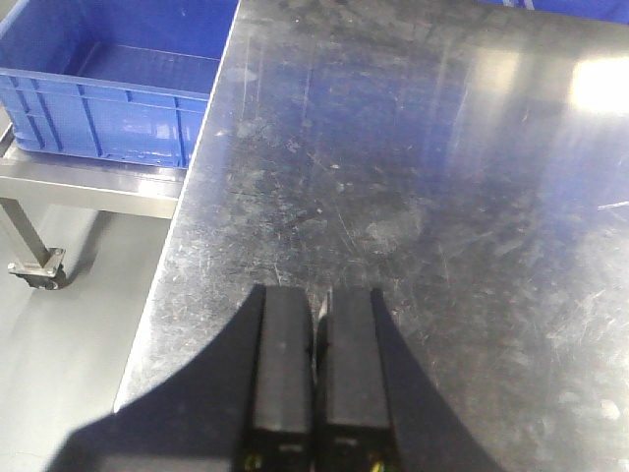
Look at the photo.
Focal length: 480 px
For the tabletop at pixel 413,197 and the spot at 23,177, whose distance to the camera is larger?
The spot at 23,177.
Guess how far the spot at 47,305 is from the lens.
44.2 inches.
Determine whether the spot at 268,262 is positioned at a distance of less than 4.6 inches from the camera. True or false?
False.
Could you work out the distance between the spot at 268,262 and the tabletop at pixel 413,197?
4.3 inches.
